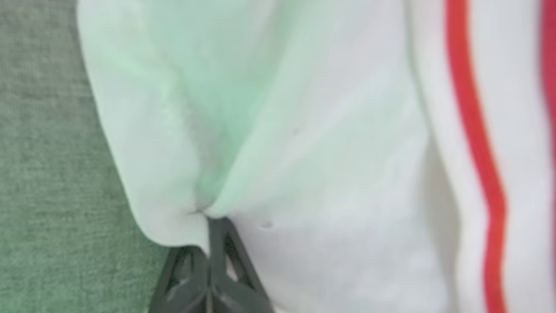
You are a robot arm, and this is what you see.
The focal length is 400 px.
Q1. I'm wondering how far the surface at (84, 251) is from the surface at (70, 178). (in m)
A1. 0.019 m

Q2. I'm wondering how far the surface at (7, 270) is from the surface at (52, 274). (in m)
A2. 0.011 m

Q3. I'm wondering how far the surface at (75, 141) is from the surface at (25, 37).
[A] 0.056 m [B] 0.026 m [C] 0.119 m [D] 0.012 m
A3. [B]

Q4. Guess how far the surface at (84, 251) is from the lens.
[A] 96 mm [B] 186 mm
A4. [A]

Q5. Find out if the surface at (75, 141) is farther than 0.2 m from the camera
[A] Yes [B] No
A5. [B]

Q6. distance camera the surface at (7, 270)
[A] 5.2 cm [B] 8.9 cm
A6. [B]

